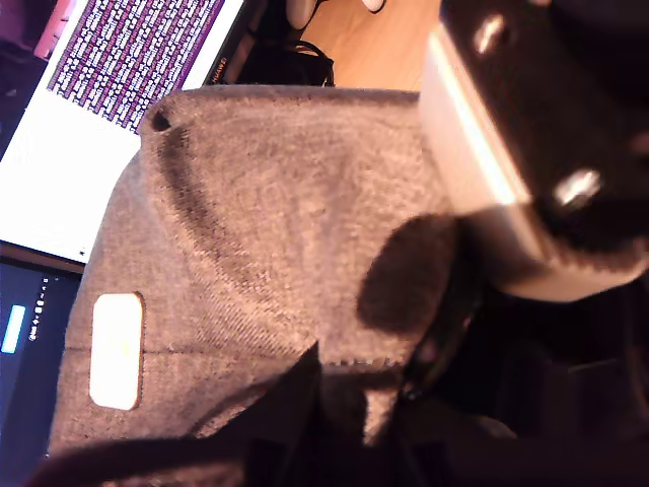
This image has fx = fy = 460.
[INFO] distance camera to the surface at 173,66: 20 inches
[INFO] the surface at 206,56/the surface at 9,450 closer to camera: The surface at 9,450
[INFO] the surface at 21,347 depth value: 18 inches
